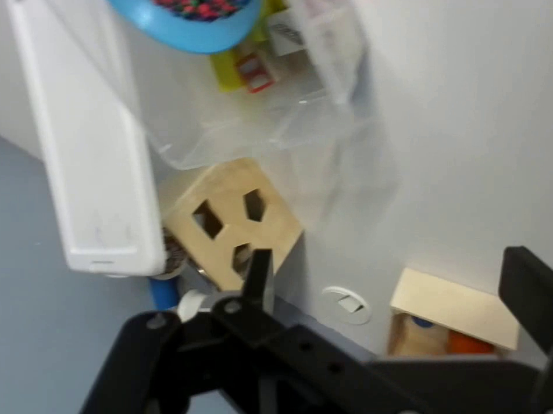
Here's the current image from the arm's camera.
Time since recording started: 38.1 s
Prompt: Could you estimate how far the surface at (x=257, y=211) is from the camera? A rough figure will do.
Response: 0.52 m

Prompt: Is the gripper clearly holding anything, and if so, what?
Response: Nothing that can be clearly seen

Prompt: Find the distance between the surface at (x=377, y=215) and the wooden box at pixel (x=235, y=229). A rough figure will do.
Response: 0.16 m

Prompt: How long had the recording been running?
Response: 38.1 s

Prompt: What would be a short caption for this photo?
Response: Gripper above wooden boxes and plastic containers

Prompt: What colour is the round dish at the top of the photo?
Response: Blue

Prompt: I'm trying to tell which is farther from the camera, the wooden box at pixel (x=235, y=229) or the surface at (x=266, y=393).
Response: the wooden box at pixel (x=235, y=229)

